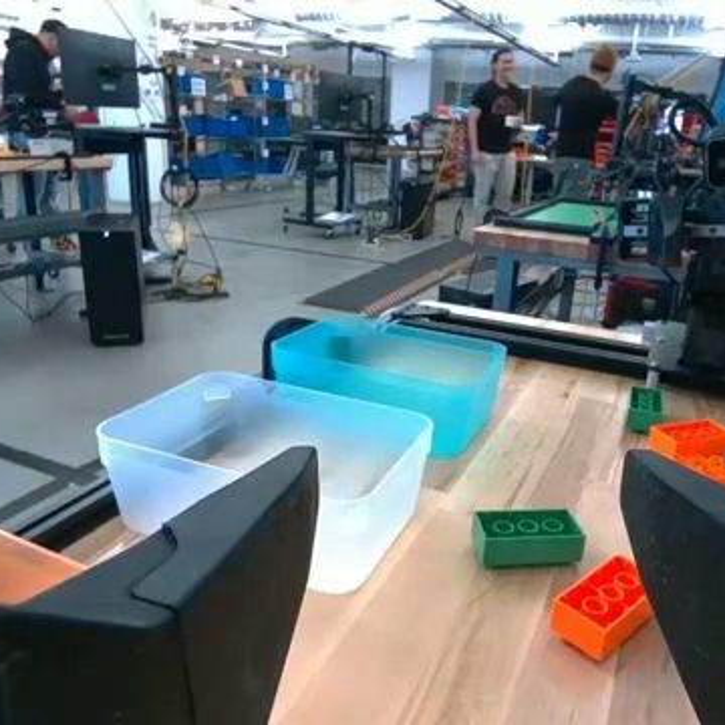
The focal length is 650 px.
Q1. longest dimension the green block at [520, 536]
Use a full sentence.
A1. From one end to the other, the green block at [520, 536] is roughly 6.6 cm.

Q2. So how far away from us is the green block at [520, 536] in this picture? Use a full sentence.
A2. The camera sees the green block at [520, 536] at a depth of 39.4 cm.

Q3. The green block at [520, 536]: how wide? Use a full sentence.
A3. A gripper closing on the green block at [520, 536] needs an opening of about 3.4 cm.

